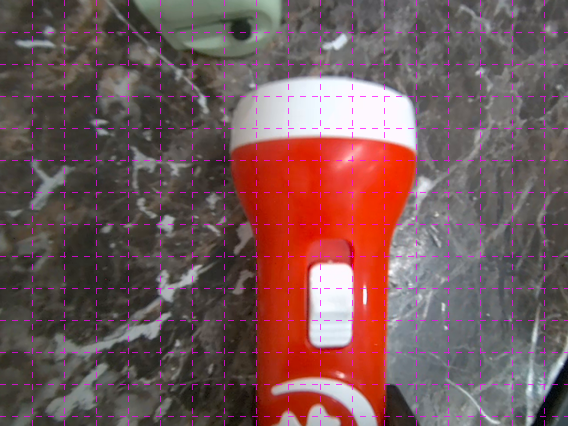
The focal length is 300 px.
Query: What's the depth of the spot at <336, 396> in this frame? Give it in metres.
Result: 0.060
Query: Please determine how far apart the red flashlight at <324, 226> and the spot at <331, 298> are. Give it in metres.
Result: 0.014
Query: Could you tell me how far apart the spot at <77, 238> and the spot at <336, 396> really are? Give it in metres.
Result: 0.090
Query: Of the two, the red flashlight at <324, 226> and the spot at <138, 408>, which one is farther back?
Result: spot at <138, 408>
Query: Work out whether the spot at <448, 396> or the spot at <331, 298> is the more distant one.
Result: spot at <448, 396>
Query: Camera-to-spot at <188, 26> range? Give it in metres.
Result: 0.091
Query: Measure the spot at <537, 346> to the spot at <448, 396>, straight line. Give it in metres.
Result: 0.042
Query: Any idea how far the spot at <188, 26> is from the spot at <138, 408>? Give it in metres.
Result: 0.109
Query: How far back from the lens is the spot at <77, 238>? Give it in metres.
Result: 0.102
